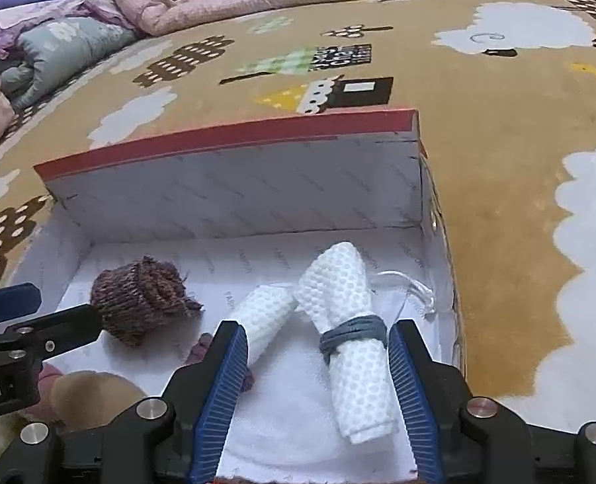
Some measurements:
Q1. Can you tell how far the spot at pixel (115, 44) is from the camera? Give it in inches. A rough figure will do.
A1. Maybe 44 inches.

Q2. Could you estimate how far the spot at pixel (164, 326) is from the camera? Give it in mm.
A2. I'd say 244 millimetres.

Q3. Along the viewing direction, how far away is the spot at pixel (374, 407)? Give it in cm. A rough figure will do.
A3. Its depth is about 14 centimetres.

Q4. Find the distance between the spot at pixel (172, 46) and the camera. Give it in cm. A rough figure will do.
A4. It's roughly 92 centimetres from the lens.

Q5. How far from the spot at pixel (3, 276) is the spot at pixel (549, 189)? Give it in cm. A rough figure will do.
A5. Looks like 50 centimetres.

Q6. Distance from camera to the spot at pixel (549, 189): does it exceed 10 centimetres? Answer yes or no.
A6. Yes.

